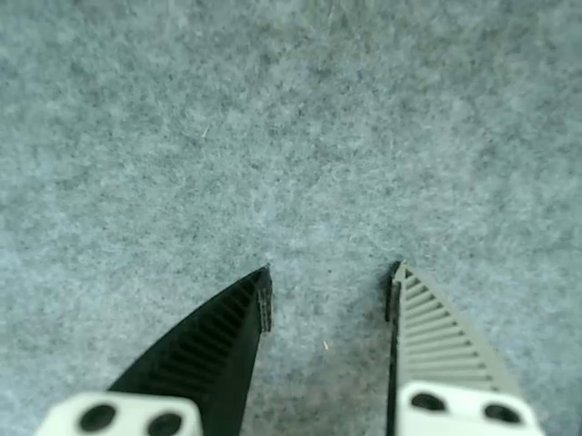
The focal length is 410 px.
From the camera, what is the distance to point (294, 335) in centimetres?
16.1

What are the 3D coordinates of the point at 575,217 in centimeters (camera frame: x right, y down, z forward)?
(10.2, 0.1, 14.7)

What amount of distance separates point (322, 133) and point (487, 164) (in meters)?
0.06

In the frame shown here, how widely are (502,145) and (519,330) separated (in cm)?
7.1

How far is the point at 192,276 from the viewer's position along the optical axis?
0.16m

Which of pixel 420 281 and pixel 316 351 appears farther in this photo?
pixel 316 351

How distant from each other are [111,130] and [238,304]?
0.08 m

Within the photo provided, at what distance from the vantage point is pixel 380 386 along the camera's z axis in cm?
16.4

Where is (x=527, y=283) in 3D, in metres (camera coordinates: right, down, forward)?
(0.089, 0.025, 0.153)

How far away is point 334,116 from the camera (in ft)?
0.46

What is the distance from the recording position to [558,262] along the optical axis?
0.15 m

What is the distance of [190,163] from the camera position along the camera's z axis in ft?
0.48

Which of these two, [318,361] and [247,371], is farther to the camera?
[318,361]

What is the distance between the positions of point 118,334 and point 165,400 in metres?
0.10

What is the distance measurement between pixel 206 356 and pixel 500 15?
136mm

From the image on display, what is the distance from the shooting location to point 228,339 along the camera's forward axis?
0.340ft

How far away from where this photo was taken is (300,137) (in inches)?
5.65

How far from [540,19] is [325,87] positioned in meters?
0.07

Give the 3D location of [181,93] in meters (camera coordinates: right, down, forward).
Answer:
(-0.037, -0.042, 0.141)

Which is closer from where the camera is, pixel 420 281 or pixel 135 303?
pixel 420 281

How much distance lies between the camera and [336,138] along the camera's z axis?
143 millimetres
